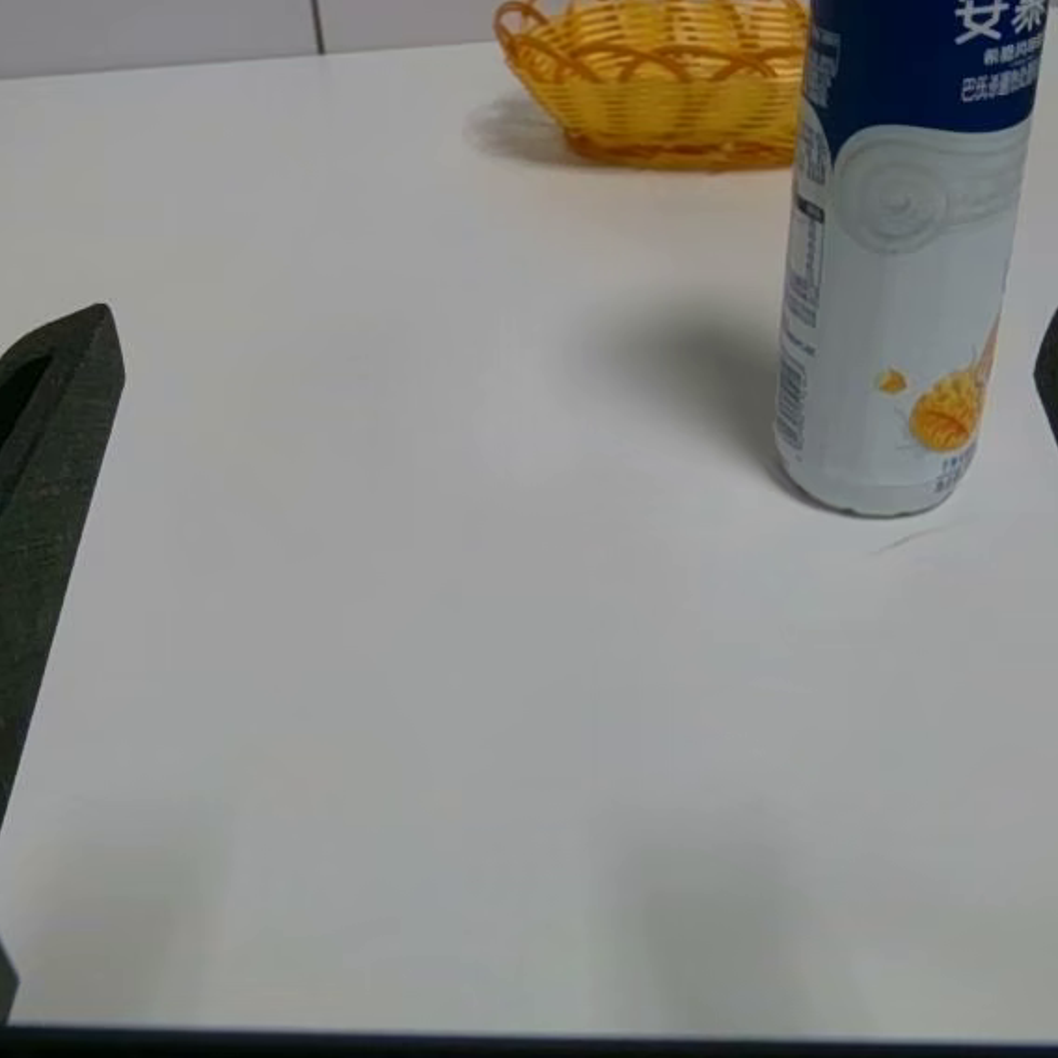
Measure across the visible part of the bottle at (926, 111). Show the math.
True span ≈ 4.6 cm
Edges: (803, 103), (1029, 119)
Span in pixels = √((1029 - 803)² + (119 - 103)²) = 227 px
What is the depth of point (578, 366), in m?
0.379
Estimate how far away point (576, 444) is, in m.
0.345
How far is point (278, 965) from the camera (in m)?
0.221
